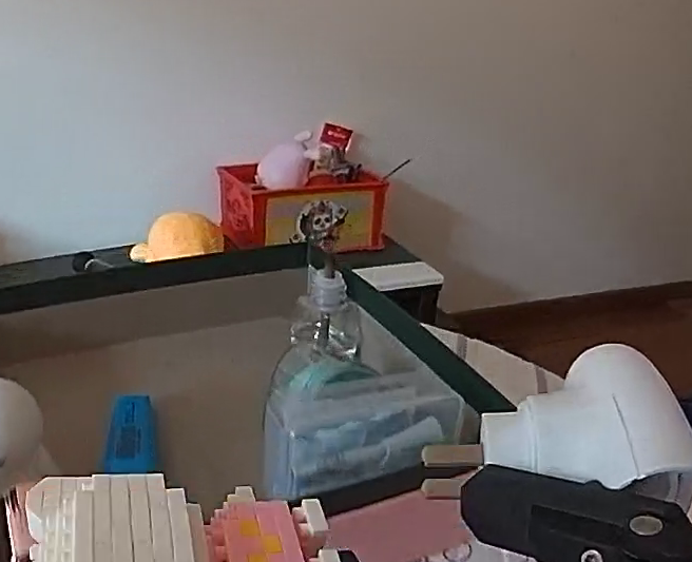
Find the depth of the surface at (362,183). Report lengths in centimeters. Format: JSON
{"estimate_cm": 142.3}
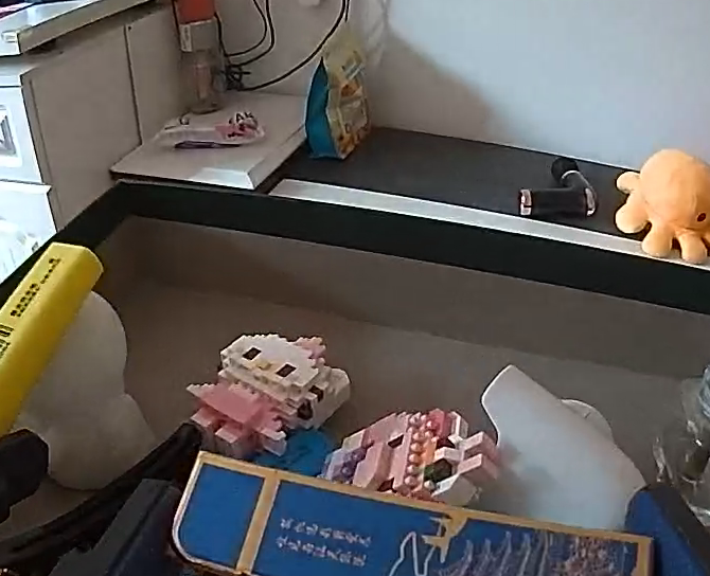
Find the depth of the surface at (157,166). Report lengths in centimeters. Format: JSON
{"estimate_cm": 109.2}
